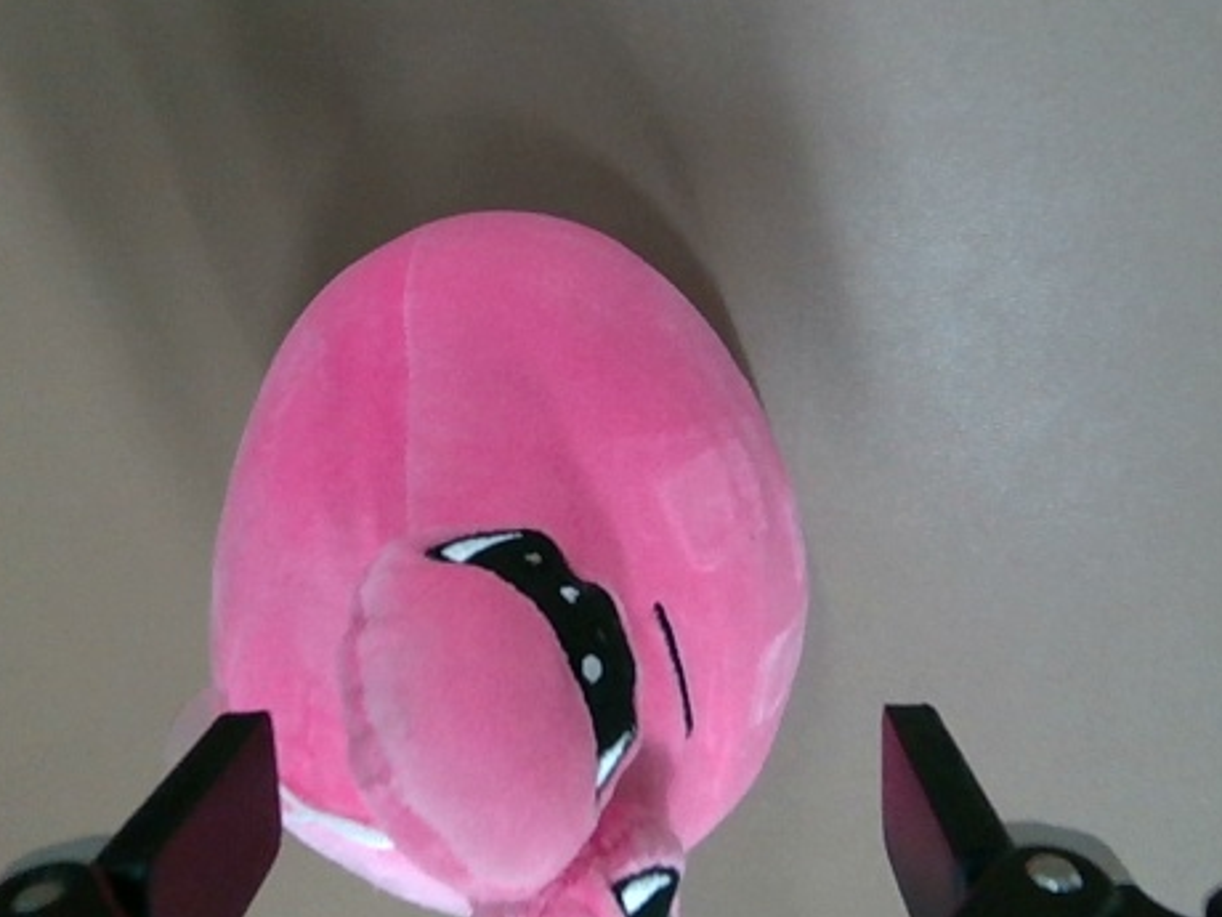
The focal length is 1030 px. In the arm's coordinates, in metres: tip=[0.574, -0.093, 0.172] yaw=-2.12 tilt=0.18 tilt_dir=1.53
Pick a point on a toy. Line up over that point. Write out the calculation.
Toy: at (511, 580)
Where the gripper would land: (581, 726)
Gap right in the picture: about -0.013 m
Gap up in the picture: about 0.020 m
Picture right, in the arm's axes = (cos(yaw), sin(yaw)) = (cos(-2.12), sin(-2.12)) = (-0.522, -0.853)
Picture up, in the arm's axes = (-sin(yaw), cos(yaw)) = (0.853, -0.522)
Move = gap right * picture right + gap up * picture up = -0.013 * (-0.522, -0.853) + 0.020 * (0.853, -0.522) = (0.024, 0.001) m
Target = tip + move = (0.574, -0.093) + (0.024, 0.001) = (0.598, -0.092) m
Distance to move = sqrt(0.024^2 + 0.001^2) = 0.024 m
Lined up before moving (within 0.02 m)? 0.024 >= 0.02, so no
